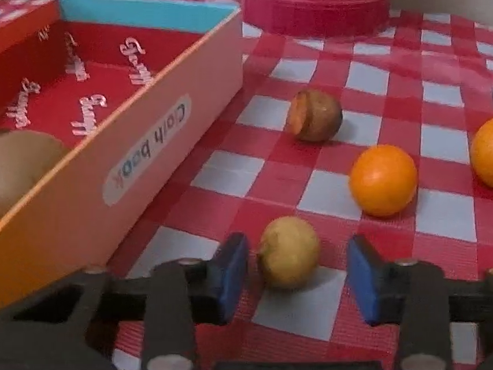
Q1. To get the red fruit box at <128, 79> centred in the shot as soon as possible, should the camera turn right or left?
A1. left

Q2. If a scanner read the photo column by column starting from the right, which would it reach first: the orange fruit at <384, 176> or the small tan round fruit at <288, 251>?
A2. the orange fruit

Q3. If the photo is flipped horizontally, on which side of the small tan round fruit at <288, 251> would the orange fruit at <384, 176> appear: right or left?
A3. left

Q4. Which is nearer to bumping into the bottom border of the picture: the small tan round fruit at <288, 251> or the orange fruit at <384, 176>?
A4. the small tan round fruit

